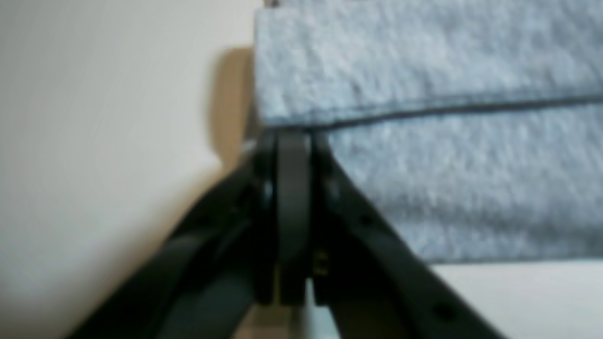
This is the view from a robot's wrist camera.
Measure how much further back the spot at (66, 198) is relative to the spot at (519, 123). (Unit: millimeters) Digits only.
30
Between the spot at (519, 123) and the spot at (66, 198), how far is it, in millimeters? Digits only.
141
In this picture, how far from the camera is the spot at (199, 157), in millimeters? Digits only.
129
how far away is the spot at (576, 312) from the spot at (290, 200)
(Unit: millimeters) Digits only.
72
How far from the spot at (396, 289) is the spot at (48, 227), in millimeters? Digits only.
123
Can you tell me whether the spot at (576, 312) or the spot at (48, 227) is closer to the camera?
spot at (576, 312)
